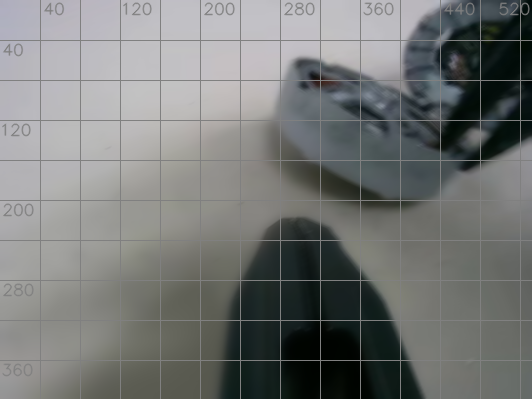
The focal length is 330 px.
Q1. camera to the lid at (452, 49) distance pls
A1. About 177 millimetres.

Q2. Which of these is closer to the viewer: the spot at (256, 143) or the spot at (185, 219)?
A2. The spot at (185, 219).

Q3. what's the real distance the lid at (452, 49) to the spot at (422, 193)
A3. About 89 millimetres.

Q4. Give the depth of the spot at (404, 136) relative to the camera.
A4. About 139 millimetres.

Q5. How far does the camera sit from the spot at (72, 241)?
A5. About 135 millimetres.

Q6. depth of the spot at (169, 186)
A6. About 163 millimetres.

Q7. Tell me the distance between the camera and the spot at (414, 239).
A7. About 146 millimetres.

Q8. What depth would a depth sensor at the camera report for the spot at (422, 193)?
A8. About 150 millimetres.

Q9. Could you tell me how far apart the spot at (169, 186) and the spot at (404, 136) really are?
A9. About 111 millimetres.

